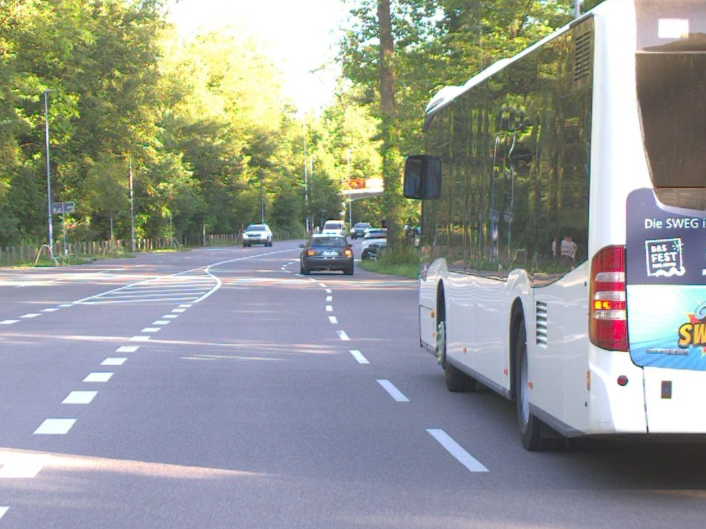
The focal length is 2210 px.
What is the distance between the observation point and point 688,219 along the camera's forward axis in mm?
11646

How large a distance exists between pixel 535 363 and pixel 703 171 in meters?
4.07

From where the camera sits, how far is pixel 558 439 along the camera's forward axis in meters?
15.0

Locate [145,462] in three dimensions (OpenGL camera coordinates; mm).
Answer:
(-1382, -1309, -14668)

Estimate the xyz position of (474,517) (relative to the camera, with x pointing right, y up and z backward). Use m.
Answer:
(0.66, -1.36, -12.05)

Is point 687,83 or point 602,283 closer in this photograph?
point 687,83

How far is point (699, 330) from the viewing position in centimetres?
1168

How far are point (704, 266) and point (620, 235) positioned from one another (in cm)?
57

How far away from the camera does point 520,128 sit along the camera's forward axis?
16.8m

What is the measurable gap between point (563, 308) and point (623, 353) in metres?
2.33

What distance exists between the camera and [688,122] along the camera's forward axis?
11650 millimetres

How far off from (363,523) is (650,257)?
205cm

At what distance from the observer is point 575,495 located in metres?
13.1

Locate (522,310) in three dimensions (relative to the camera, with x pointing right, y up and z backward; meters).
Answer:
(1.24, -0.33, -16.30)

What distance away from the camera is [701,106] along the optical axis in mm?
11620

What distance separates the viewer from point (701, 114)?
1166 centimetres

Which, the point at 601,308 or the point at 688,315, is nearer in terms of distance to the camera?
the point at 688,315

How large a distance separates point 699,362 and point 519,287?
501 centimetres

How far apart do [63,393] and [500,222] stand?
4841 millimetres

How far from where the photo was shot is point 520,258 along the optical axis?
662 inches
